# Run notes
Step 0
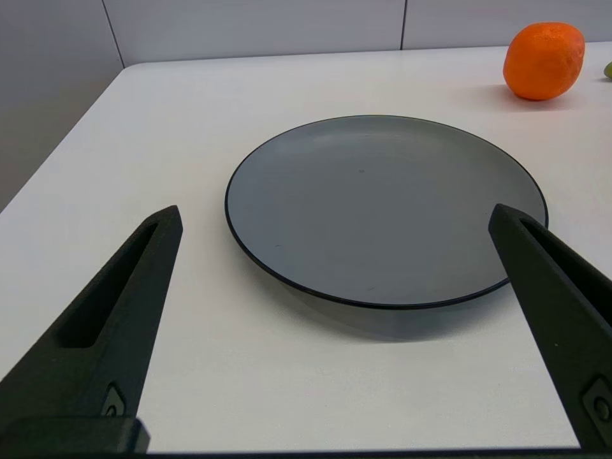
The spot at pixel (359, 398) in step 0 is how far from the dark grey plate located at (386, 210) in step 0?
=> 14.5 cm.
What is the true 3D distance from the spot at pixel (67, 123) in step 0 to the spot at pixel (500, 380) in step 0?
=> 70.6 cm.
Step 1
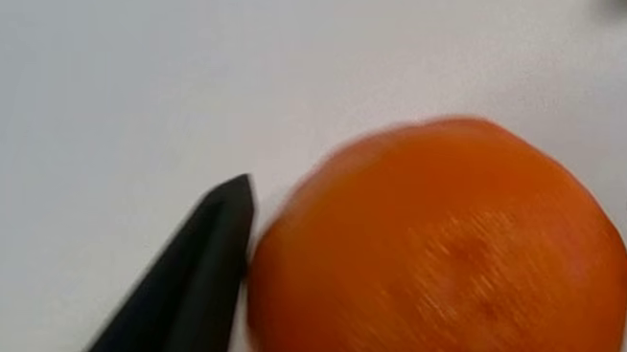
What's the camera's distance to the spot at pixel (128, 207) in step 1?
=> 16.8 cm.
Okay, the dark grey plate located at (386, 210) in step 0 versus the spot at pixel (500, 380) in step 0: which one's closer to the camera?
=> The spot at pixel (500, 380) in step 0.
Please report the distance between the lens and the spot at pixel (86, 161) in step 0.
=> 38.5 cm.
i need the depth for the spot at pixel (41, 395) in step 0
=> 6.4 cm.
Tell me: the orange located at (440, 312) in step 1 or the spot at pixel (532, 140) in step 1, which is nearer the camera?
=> The orange located at (440, 312) in step 1.
